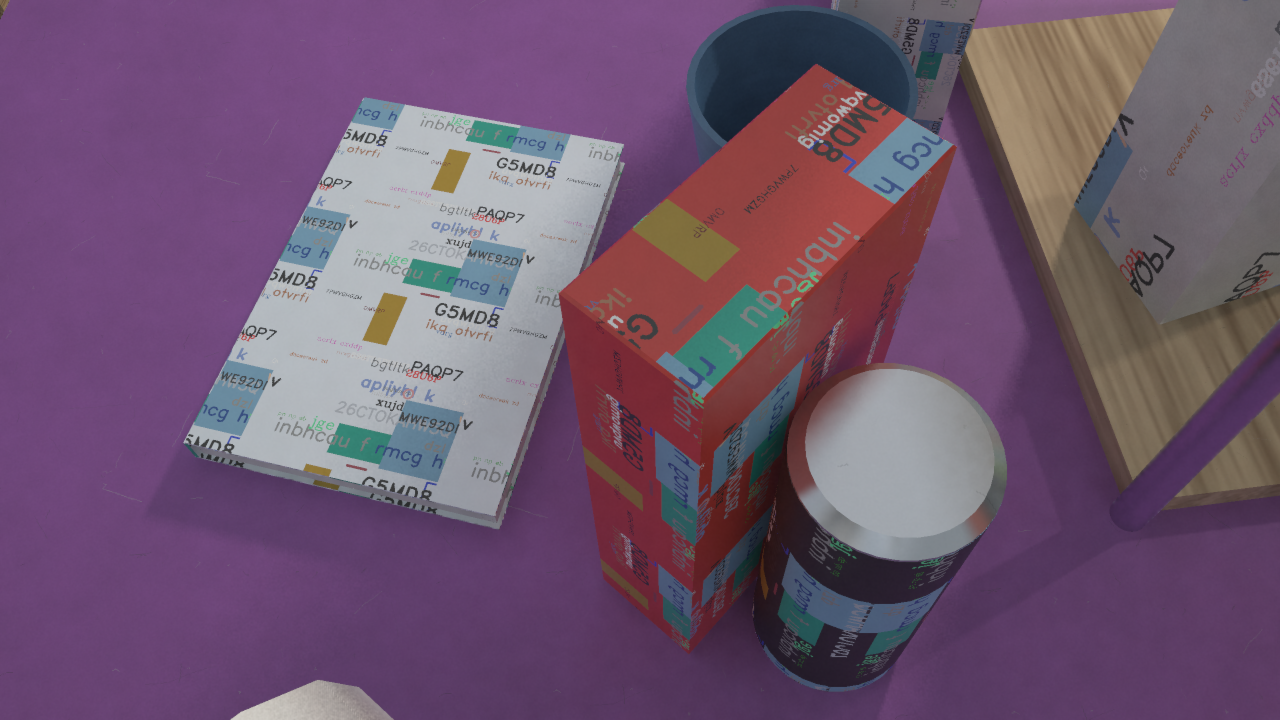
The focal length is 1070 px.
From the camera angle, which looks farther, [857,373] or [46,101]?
[46,101]

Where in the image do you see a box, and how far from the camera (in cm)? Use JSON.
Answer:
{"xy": [739, 334], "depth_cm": 21.8}

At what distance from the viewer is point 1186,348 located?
41.0cm

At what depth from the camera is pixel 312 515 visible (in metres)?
0.40

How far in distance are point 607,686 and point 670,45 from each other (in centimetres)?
30.5

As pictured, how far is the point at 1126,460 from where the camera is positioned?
38.7cm

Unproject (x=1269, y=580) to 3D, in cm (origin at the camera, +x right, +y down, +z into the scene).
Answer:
(22.1, 7.7, 37.6)

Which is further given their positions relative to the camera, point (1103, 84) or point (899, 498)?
point (1103, 84)

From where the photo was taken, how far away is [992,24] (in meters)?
0.52

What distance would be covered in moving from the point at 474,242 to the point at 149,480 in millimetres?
155

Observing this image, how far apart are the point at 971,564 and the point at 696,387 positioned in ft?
0.69

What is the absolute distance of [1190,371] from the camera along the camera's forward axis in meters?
0.41

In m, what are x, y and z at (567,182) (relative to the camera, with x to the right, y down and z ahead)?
(-0.031, -0.076, 0.458)

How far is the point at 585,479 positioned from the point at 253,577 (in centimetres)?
12.4

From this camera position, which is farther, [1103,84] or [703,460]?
[1103,84]

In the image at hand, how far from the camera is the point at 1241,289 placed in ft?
1.35

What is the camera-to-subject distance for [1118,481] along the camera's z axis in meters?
0.39

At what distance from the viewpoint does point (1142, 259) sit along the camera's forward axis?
1.354ft
